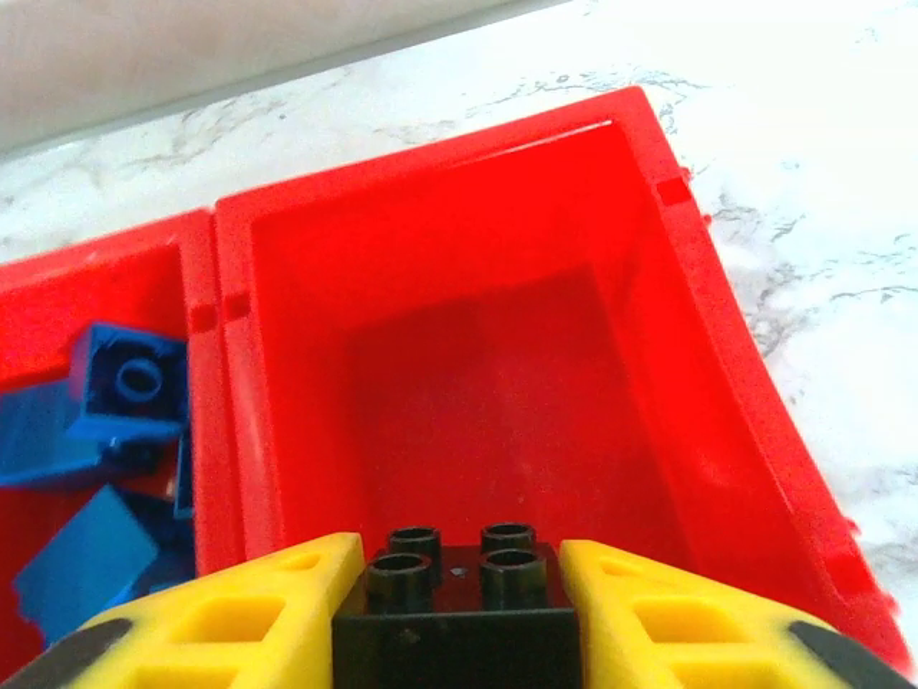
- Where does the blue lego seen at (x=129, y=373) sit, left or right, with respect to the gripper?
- Left
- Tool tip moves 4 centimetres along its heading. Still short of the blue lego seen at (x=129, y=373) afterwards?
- Yes
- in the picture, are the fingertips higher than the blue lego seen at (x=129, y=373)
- No
